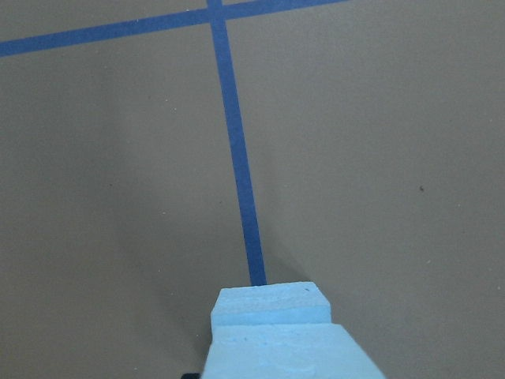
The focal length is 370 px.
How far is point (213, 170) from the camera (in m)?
0.238
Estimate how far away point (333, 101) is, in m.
0.240
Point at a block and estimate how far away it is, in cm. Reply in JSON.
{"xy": [285, 303], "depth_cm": 18.6}
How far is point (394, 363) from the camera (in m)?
0.232
